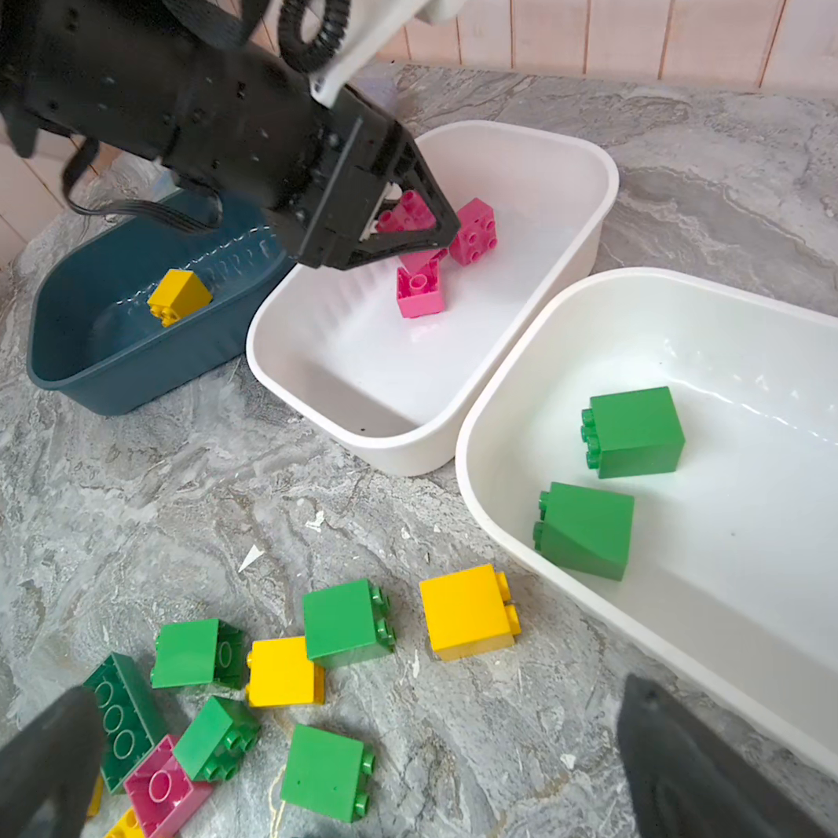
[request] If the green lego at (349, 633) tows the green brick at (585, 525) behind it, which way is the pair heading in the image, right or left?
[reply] Left
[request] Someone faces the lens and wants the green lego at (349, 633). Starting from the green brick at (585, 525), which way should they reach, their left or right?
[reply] Right
